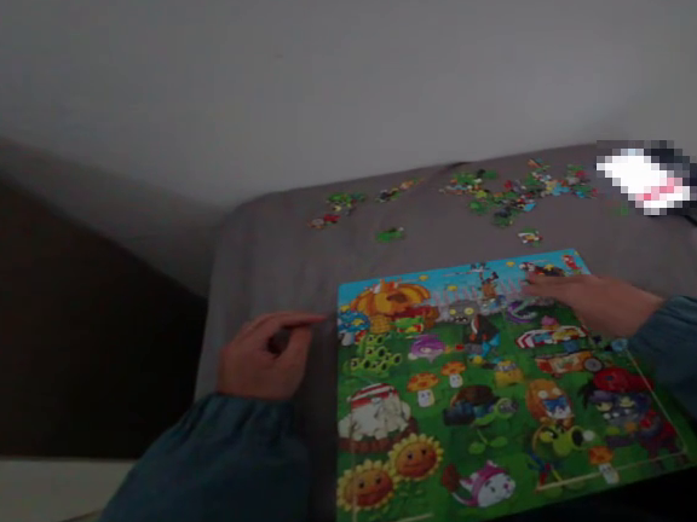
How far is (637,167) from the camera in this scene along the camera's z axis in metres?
0.476

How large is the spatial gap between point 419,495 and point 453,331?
175 millimetres

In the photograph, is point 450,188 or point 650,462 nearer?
point 650,462

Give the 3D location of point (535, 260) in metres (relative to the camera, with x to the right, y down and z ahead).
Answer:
(0.228, 0.002, 0.448)

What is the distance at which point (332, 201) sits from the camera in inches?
23.99

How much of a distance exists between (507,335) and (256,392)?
0.233m

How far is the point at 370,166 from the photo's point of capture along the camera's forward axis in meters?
0.701

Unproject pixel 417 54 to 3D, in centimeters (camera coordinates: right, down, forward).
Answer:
(12.0, -52.9, 70.3)

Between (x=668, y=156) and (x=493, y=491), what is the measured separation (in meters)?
0.575

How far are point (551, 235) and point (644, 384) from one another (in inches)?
9.97

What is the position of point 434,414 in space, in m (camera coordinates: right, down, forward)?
(0.078, 0.186, 0.366)

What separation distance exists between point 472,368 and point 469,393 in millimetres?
29

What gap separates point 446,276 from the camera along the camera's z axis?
0.469 m

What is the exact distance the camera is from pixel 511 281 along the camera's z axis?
0.435 m

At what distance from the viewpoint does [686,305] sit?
25.2cm

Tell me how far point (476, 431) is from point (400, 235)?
0.312 meters

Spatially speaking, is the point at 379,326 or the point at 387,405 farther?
the point at 379,326

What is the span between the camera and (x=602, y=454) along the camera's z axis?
0.296 m

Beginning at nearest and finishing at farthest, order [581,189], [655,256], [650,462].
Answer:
[650,462], [655,256], [581,189]

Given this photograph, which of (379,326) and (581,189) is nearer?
(379,326)

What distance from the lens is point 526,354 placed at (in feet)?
1.228

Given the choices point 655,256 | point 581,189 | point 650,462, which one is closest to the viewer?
point 650,462

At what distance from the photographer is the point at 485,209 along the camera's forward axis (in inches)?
20.63
